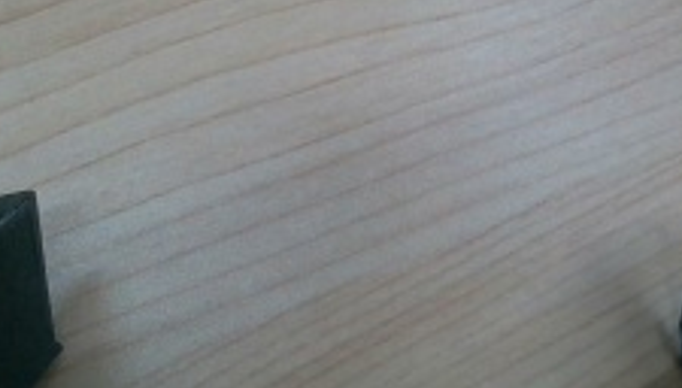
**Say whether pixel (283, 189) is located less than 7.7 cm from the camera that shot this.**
No

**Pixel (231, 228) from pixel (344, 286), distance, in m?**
Approximately 0.020 m.

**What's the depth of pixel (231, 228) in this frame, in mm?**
104 mm or so.

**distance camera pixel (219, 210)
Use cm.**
10.5 cm from the camera.

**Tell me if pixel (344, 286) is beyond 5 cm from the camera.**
Yes

